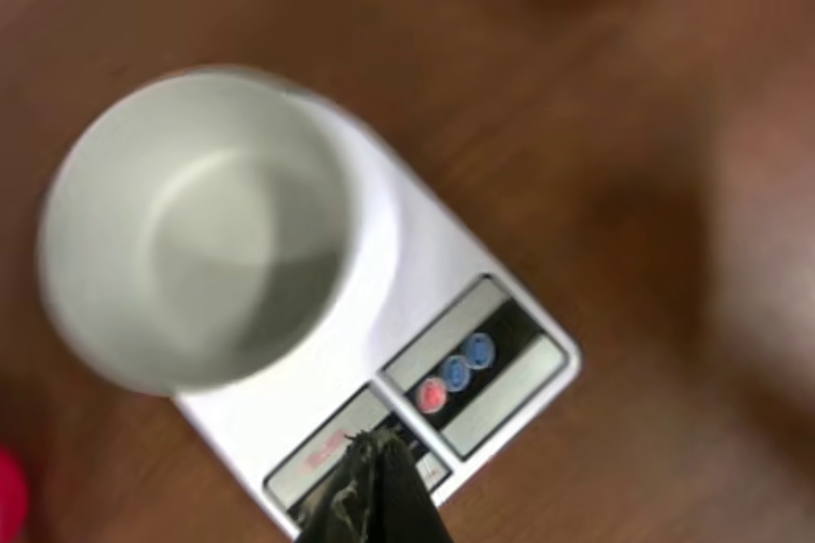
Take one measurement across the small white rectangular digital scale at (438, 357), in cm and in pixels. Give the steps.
Actual size ≈ 15.4 cm
Edges: (213, 448), (453, 215)
Apparent size = √((453 - 213)² + (448 - 215)²) = 334 px
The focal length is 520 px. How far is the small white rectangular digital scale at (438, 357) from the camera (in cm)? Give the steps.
Depth = focal length · actual size / apparent size = 520 · 15.4 / 334 = 24.0 cm
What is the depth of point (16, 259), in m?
0.285
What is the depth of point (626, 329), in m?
0.246
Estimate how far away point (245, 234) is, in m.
0.229
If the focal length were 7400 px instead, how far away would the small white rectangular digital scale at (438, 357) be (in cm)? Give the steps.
Depth = focal length · actual size / apparent size = 7400 · 15.4 / 334 = 341.2 cm
